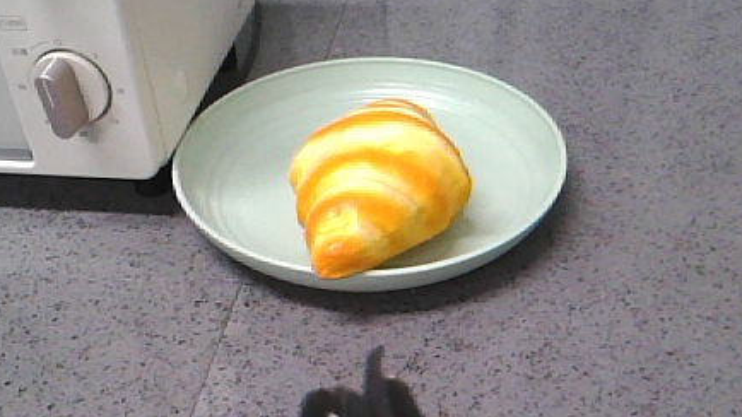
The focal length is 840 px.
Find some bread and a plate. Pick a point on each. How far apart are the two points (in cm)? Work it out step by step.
Bread: at (380, 182), depth ≈ 35.0 cm
Plate: at (233, 156), depth ≈ 45.3 cm
Offset across the image ≈ 7.7 cm
Depth offset = 45.3 - 35.0 = 10.3 cm
Straight-line distance = √(offset across the image² + depth offset²) = √(7.7² + 10.3²) = 12.9 cm
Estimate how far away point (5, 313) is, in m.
0.38
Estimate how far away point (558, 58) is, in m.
0.55
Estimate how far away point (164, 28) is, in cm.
40.1
